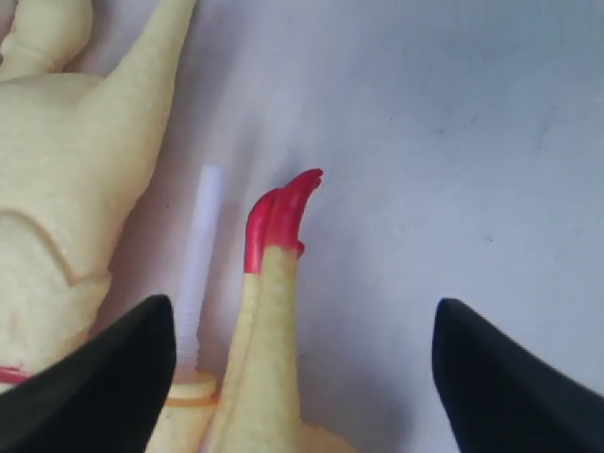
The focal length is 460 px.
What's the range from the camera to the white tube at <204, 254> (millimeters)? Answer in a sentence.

The white tube at <204, 254> appears at a camera distance of 243 millimetres.

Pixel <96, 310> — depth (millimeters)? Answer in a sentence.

The camera sees pixel <96, 310> at a depth of 186 millimetres.

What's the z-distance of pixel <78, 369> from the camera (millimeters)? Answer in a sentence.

Measured from the camera, pixel <78, 369> is 81 millimetres away.

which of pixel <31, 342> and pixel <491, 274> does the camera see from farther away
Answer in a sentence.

Of pixel <31, 342> and pixel <491, 274>, the more distant from the viewpoint is pixel <491, 274>.

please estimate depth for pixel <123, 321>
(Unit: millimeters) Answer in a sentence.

Judging by eye, pixel <123, 321> is 99 millimetres from the camera.

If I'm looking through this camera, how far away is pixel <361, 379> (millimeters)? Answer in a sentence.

In this image, the depth of pixel <361, 379> is roughly 218 millimetres.

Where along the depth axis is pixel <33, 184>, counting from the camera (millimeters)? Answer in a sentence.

The camera depth at pixel <33, 184> is 169 millimetres.

